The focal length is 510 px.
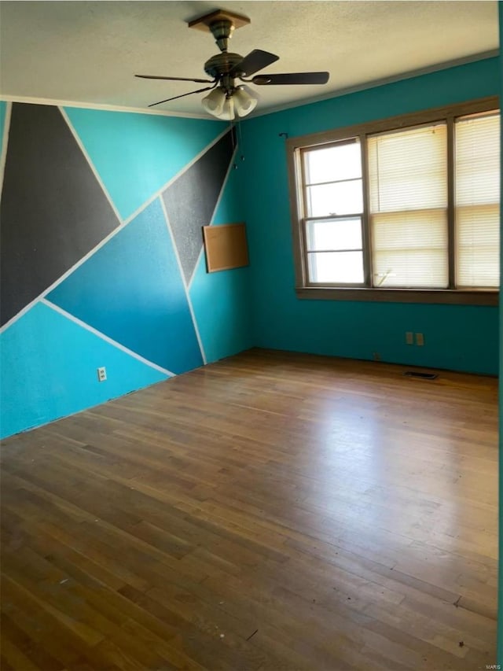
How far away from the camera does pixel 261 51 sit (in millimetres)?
2473

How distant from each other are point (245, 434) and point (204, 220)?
269 cm

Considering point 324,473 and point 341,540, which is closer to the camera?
point 341,540

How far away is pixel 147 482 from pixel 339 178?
3.49 metres

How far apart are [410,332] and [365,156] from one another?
1.70 metres

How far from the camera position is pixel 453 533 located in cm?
235

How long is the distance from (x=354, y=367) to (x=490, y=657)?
343 centimetres

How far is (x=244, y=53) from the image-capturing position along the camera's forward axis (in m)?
3.48

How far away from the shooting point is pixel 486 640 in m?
1.76

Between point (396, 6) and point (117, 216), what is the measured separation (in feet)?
9.15

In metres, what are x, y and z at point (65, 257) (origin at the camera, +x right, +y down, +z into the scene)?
(-1.55, -0.65, 4.28)

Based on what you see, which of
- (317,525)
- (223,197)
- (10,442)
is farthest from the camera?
(223,197)

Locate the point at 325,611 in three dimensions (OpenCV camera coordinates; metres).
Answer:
(0.28, 1.05, 1.95)

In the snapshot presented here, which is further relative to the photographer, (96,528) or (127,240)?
(127,240)

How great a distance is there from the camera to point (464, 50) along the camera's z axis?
383 cm

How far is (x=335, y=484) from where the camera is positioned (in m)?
2.87

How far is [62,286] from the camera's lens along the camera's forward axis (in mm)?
4273

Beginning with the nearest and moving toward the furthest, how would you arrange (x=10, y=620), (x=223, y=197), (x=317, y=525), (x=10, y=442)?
(x=10, y=620)
(x=317, y=525)
(x=10, y=442)
(x=223, y=197)

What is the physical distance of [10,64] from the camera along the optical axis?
10.4 ft

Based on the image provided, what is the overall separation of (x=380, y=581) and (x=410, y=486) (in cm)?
79

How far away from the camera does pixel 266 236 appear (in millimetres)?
5758

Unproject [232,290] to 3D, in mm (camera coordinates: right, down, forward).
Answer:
(-219, -510, 5844)
